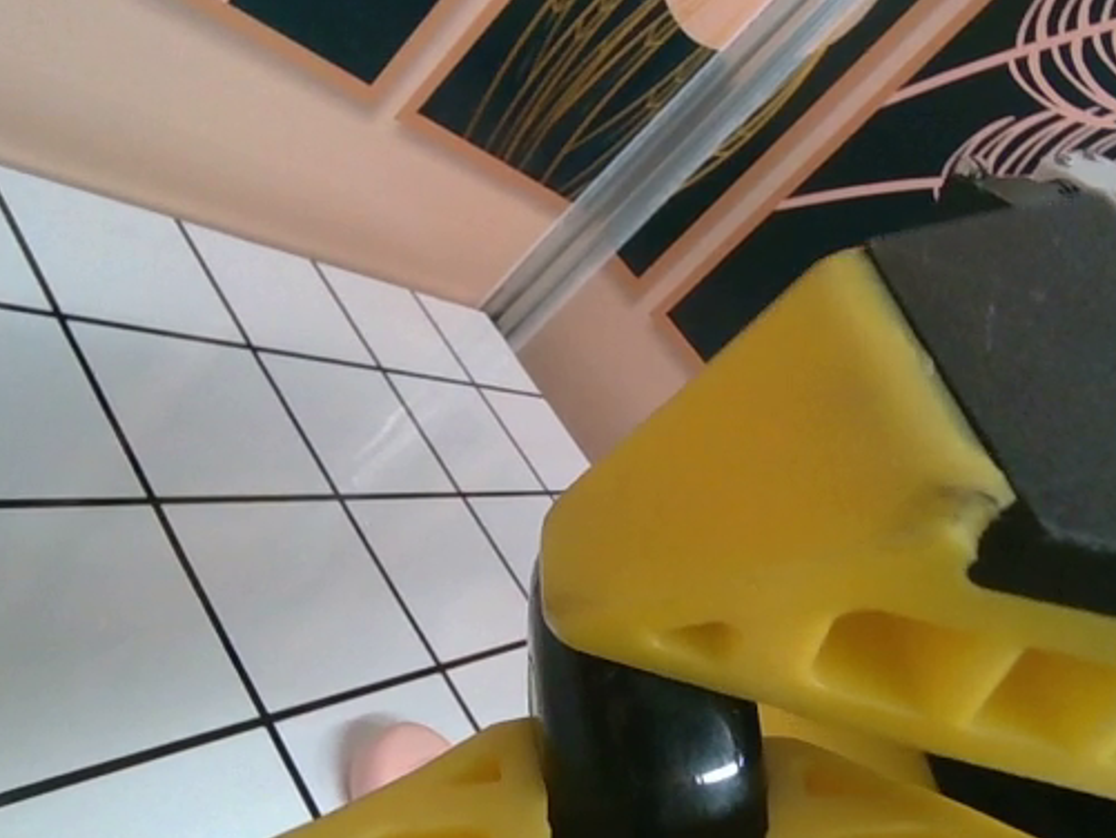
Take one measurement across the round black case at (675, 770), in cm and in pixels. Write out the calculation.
Real size ≈ 1.8 cm
Edges: (545, 784), (760, 761)
Apparent size = √((760 − 545)² + (784 − 761)²) = 216 px
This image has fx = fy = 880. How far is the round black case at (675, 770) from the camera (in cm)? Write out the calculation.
Depth = focal length × real size / apparent size = 880 × 1.8 / 216 = 7.3 cm
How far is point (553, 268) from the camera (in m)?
0.791
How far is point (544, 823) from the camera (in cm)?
7.1
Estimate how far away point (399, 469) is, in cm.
49.3
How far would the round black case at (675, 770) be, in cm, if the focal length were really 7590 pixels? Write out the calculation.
Depth = focal length × real size / apparent size = 7590 × 1.8 / 216 = 63.2 cm
